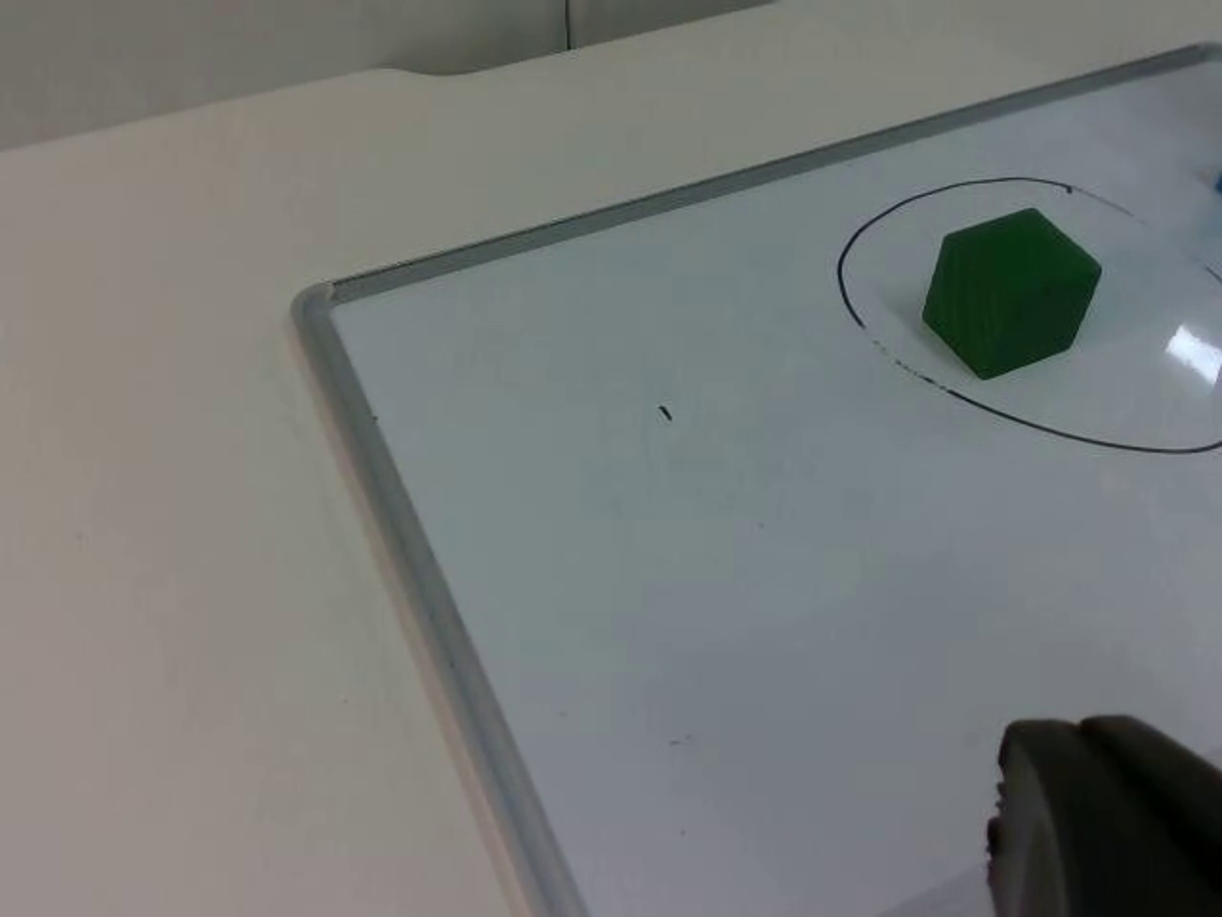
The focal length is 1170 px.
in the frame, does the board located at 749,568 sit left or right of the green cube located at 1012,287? left
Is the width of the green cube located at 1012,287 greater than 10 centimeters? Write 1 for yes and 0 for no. 0
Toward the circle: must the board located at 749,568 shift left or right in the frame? right
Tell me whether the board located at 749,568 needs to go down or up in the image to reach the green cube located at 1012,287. up
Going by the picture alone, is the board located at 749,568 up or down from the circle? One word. down
